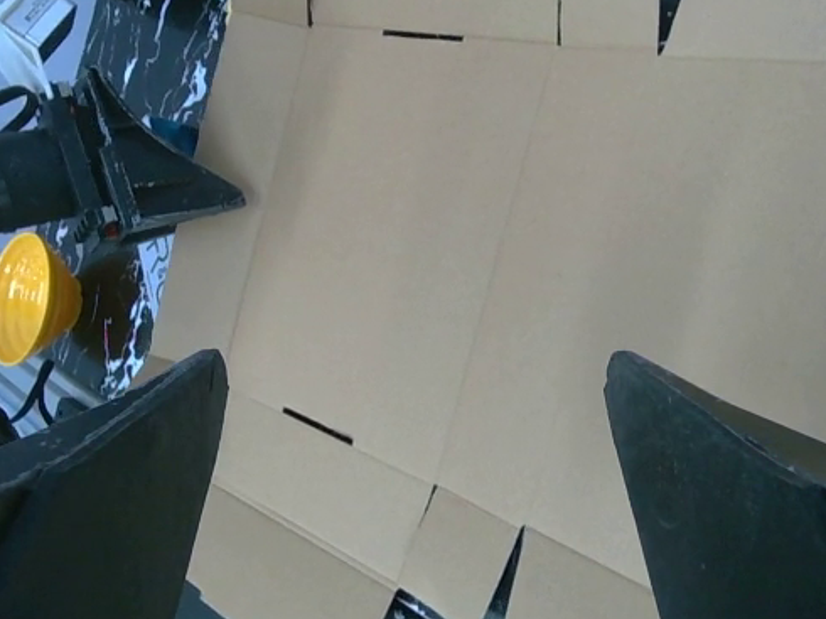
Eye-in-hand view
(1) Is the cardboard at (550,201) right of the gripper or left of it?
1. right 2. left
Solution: 1
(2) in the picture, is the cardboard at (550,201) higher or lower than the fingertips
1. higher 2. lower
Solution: 1
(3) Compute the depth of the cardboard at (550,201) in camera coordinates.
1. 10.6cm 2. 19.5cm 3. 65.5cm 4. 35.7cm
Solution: 4
